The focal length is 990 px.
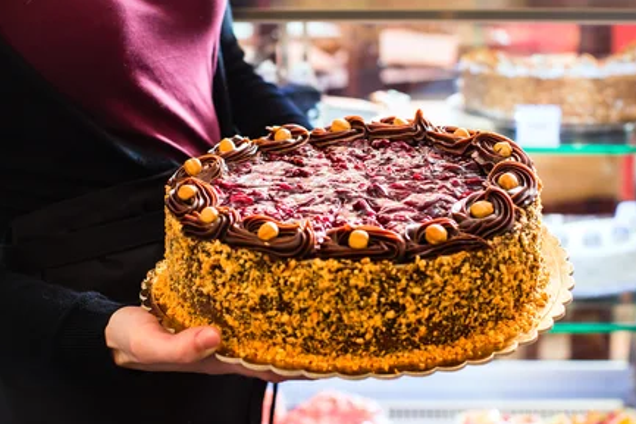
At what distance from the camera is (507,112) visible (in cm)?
244

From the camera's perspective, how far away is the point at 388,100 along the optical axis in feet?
8.50

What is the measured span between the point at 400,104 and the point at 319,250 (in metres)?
1.31

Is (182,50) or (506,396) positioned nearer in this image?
(182,50)

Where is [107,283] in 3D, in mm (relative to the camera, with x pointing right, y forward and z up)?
(-325, 1532, -111)

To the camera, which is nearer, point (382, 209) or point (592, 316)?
point (382, 209)

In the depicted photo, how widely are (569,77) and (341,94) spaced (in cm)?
59

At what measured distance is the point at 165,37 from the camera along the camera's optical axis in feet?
5.05

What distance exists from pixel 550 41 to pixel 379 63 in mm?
456

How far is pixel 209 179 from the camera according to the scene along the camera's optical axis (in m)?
1.49

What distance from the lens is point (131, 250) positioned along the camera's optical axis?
1.57 metres

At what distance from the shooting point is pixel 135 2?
1482 millimetres

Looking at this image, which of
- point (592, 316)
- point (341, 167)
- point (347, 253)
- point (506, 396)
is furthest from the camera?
point (506, 396)

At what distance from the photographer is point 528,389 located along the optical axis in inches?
111

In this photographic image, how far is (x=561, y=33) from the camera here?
2.60 m

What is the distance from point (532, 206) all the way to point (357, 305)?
0.32m

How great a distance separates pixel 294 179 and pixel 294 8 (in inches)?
22.6

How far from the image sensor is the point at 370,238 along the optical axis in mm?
1290

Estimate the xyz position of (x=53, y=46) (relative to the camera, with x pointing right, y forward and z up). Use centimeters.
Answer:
(-38, 140, 24)

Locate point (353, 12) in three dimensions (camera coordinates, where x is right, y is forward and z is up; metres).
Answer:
(0.07, 1.96, 0.40)

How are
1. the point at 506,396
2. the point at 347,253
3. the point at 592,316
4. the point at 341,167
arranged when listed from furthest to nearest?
the point at 506,396
the point at 592,316
the point at 341,167
the point at 347,253

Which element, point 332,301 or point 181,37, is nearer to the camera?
point 332,301

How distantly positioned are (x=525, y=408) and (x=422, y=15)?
4.35 feet
